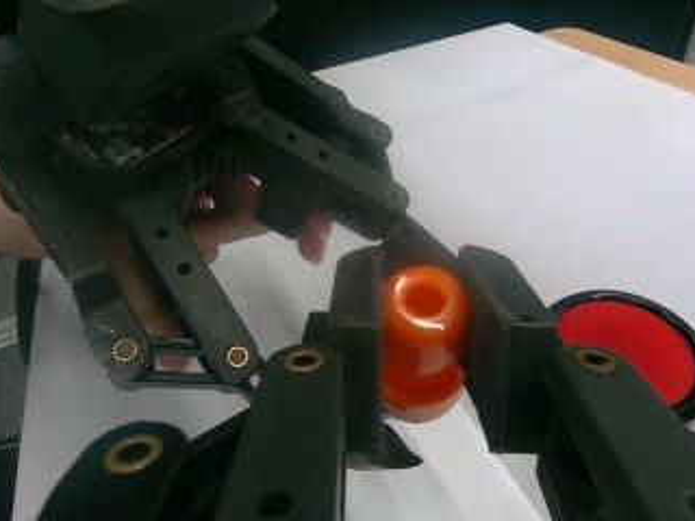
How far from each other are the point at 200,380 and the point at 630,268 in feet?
0.73

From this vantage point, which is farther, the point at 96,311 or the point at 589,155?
the point at 589,155

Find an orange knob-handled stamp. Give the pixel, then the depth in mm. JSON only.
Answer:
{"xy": [420, 326], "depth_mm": 91}

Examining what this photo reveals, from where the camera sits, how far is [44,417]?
0.714 ft

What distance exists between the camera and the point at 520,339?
0.238 feet

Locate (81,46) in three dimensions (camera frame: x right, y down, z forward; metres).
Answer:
(-0.054, -0.044, 0.100)

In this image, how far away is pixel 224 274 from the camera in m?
0.27

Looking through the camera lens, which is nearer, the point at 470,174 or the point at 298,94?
the point at 298,94

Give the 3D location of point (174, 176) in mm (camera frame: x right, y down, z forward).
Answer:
(-46, -22, 128)

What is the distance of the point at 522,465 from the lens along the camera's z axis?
6.78 inches

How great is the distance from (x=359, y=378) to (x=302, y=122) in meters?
0.10

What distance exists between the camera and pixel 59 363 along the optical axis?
239mm

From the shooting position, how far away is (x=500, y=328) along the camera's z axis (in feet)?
0.24

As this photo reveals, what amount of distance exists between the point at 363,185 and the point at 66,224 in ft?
0.24

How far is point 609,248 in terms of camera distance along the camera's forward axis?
0.25 metres

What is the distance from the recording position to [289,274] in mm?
268

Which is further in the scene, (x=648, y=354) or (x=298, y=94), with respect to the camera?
(x=648, y=354)

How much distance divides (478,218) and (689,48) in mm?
1688
